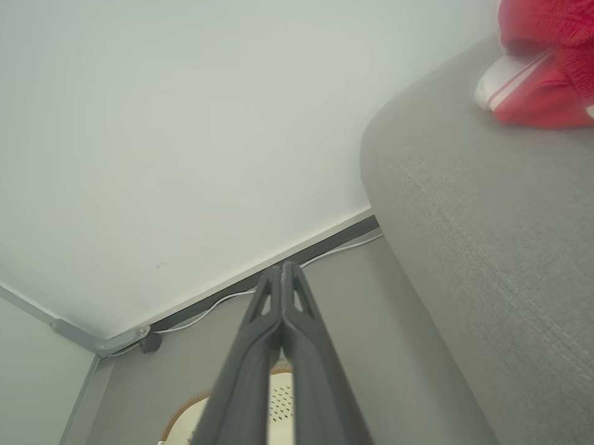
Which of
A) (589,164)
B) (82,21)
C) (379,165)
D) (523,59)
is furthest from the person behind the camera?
(82,21)

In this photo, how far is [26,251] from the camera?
2.382 ft

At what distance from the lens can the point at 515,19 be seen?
0.793 feet

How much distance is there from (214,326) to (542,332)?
81.0 centimetres

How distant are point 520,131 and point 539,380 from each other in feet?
0.640

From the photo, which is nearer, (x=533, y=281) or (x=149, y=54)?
(x=533, y=281)

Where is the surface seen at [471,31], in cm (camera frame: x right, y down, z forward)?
(31.6, -34.7, 58.4)

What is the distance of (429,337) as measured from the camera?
0.546 m

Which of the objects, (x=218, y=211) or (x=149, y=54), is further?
(x=218, y=211)

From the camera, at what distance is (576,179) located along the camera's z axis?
0.208 metres

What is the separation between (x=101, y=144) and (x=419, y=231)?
2.065 ft

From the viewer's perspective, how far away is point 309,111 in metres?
0.634

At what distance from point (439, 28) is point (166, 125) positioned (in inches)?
21.25

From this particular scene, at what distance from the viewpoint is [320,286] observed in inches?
30.24

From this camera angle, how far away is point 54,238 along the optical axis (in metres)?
0.718

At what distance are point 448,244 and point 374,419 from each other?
0.371 m

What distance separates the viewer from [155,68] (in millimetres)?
553

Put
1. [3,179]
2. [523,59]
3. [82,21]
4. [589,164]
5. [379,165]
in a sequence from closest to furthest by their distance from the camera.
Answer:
[589,164] < [523,59] < [379,165] < [82,21] < [3,179]

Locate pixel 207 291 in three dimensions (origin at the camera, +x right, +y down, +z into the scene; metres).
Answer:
(-0.267, 0.205, 0.878)

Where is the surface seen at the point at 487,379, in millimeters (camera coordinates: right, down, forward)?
(154, 127, 241)

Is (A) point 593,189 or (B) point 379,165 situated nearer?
(A) point 593,189

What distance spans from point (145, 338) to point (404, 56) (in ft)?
3.233

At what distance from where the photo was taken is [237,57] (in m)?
0.562
